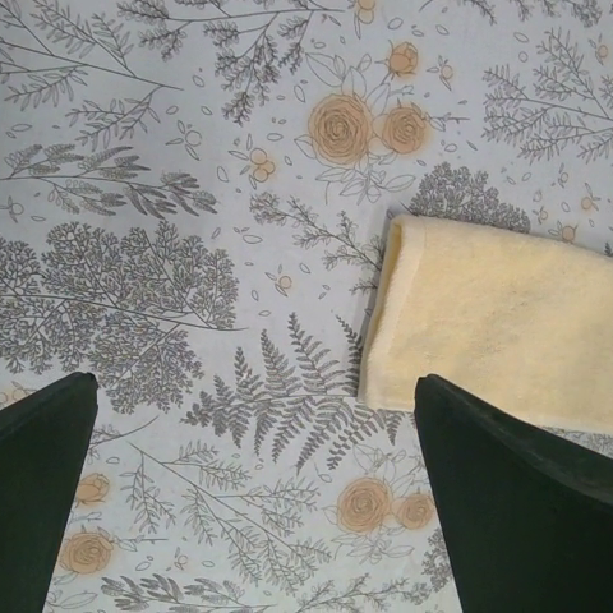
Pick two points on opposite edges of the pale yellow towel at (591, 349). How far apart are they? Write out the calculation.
Real size ≈ 12.7 cm
Endpoints: (580, 429), (605, 256)
Size in pixels = √((605 − 580)² + (429 − 256)²) = 175 px
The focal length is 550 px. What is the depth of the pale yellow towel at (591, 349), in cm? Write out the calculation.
Depth = focal length × real size / size in pixels = 550 × 12.7 / 175 = 39.9 cm
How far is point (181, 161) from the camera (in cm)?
29.3
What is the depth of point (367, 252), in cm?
33.1
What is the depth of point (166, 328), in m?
0.305
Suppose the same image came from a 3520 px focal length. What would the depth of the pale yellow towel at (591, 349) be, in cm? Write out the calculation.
Depth = focal length × real size / size in pixels = 3520 × 12.7 / 175 = 255.5 cm
